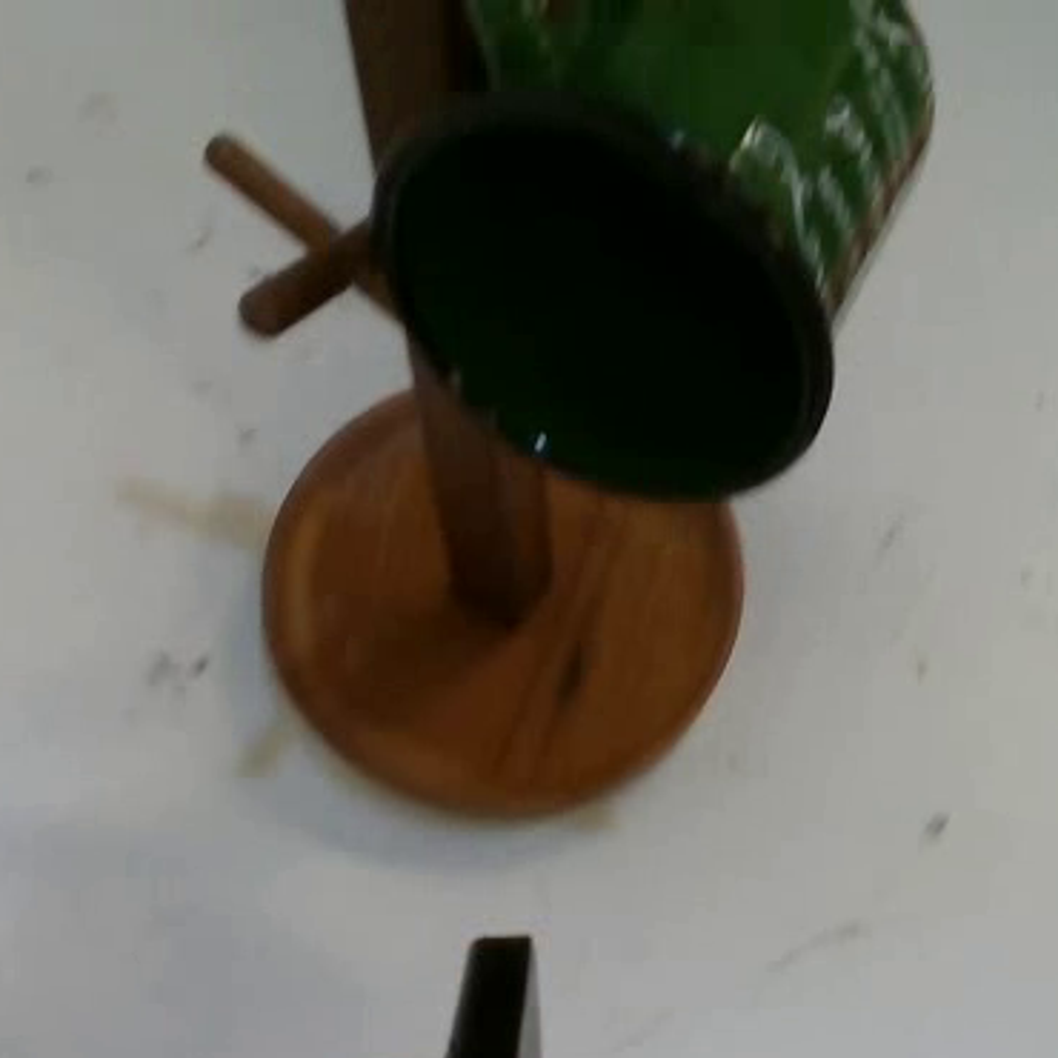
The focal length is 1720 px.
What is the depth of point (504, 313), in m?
0.342
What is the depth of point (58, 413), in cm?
58.4
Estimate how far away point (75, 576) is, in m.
0.556
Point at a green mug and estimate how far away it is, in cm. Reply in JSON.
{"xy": [627, 241], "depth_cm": 33.3}
